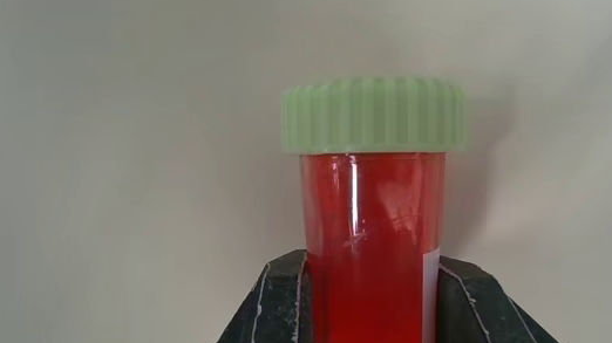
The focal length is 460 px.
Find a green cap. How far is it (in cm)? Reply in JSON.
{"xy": [353, 114], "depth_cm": 7.4}
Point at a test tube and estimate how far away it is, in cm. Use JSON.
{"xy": [372, 139], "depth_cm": 7.4}
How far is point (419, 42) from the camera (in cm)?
10.3
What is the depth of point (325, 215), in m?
0.08
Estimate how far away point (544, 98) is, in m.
0.10
